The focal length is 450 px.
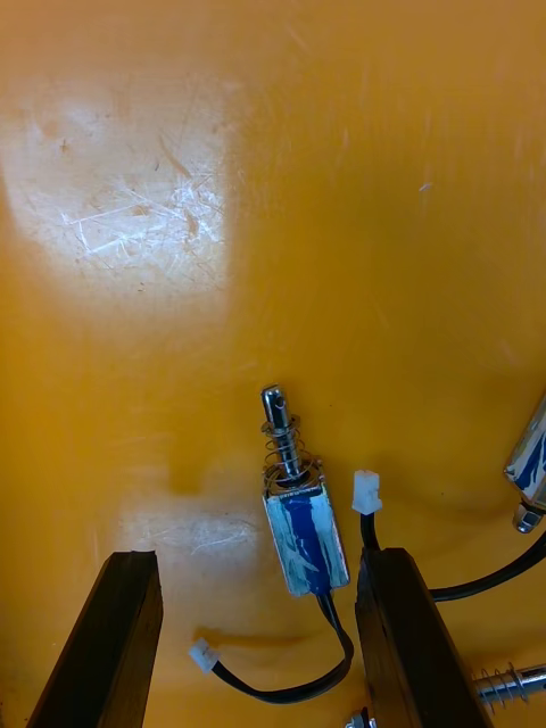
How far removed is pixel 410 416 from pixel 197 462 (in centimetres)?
5.6

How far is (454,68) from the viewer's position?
93 millimetres

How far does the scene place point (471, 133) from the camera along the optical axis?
0.313 ft

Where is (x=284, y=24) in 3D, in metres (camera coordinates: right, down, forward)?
(0.005, -0.069, 0.092)

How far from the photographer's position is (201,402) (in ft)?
0.38

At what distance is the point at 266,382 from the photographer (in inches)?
4.41

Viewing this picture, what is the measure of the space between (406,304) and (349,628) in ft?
0.32

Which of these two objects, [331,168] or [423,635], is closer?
[423,635]

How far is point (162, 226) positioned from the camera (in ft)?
0.34

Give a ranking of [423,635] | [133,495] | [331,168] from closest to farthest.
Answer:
1. [423,635]
2. [331,168]
3. [133,495]

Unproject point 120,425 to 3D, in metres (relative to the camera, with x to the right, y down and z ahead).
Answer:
(-0.037, 0.019, 0.117)

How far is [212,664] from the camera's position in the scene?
0.428 feet

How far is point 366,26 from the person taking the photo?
0.09 m

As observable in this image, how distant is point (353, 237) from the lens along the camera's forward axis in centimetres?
10.2

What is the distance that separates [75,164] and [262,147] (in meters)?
0.04

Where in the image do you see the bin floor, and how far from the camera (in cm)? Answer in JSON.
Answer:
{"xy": [147, 216], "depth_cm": 10.3}

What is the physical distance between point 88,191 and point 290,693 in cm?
15.2

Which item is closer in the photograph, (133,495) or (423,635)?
(423,635)
